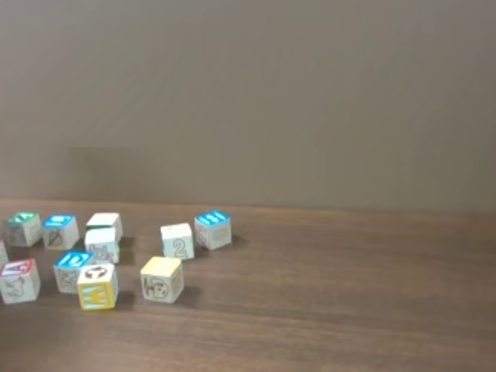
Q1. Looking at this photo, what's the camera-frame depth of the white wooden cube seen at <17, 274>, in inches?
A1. 18.1 in from the camera.

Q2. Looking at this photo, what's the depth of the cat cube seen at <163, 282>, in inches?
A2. 17.6 in from the camera.

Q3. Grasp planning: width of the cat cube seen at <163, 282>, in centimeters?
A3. Maybe 3.7 cm.

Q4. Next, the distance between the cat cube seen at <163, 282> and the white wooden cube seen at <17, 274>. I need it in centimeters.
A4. roughly 13.8 cm

